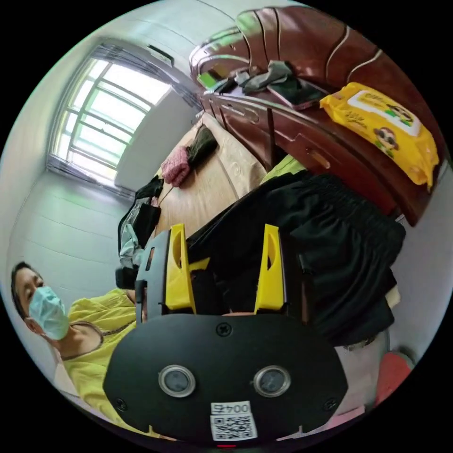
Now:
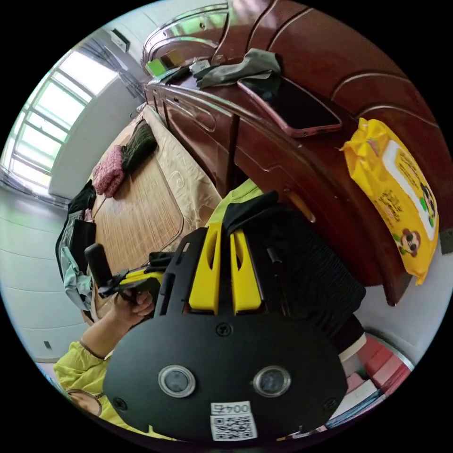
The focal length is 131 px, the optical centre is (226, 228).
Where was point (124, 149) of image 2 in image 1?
[189, 149]
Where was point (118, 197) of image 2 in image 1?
[184, 187]
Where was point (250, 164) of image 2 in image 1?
[284, 140]
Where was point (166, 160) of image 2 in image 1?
[225, 155]
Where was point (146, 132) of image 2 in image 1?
[207, 134]
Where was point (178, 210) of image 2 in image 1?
[235, 192]
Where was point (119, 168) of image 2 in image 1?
[185, 163]
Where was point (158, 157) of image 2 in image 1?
[219, 154]
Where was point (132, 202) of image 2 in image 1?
[196, 189]
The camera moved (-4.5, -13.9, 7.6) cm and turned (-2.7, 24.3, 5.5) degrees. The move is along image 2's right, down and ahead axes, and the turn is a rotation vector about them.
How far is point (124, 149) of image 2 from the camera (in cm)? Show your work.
Match in image 1: (189, 149)
Lens distortion: too large to triangulate
Depth ≈ 85.1 cm
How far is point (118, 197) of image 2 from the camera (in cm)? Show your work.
Match in image 1: (184, 187)
Lens distortion: too large to triangulate
Depth ≈ 82.7 cm
